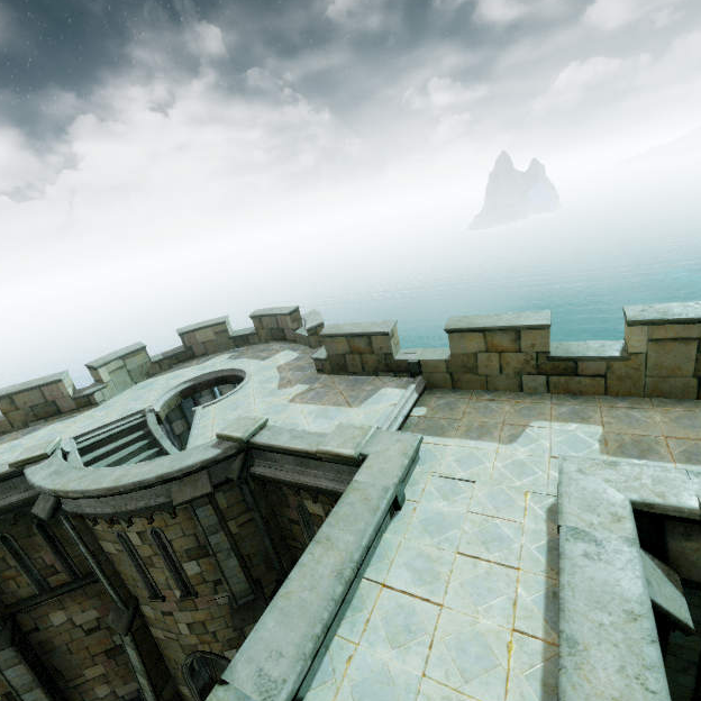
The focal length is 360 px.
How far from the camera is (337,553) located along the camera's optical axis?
5.12 meters

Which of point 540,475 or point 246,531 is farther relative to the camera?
point 246,531

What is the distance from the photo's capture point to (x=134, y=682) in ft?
42.5

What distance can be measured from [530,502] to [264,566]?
791 cm

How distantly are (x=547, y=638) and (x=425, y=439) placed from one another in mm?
4212

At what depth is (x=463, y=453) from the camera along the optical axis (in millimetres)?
7340

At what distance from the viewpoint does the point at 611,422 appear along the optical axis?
7.23 metres

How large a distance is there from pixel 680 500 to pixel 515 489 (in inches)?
85.1

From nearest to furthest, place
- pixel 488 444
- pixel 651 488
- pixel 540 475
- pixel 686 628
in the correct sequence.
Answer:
1. pixel 686 628
2. pixel 651 488
3. pixel 540 475
4. pixel 488 444

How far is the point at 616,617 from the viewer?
3.65 m

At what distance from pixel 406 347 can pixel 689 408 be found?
233 ft

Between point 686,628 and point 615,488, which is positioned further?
point 615,488

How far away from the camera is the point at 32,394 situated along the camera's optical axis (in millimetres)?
13101

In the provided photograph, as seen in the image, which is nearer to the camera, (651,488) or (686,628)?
(686,628)

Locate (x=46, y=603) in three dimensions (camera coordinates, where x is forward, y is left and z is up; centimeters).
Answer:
(1166, 989, -827)

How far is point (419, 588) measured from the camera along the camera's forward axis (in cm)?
496

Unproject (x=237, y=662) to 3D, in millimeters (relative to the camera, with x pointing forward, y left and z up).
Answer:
(4069, 1288, -3566)

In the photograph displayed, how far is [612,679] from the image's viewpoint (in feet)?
10.6

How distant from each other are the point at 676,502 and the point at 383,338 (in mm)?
6897

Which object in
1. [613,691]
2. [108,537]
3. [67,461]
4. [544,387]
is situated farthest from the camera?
[67,461]

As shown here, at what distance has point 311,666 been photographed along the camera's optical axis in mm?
4217

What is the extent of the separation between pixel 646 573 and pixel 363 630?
3.58m

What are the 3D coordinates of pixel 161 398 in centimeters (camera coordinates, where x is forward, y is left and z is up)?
(1331, 699, -179)
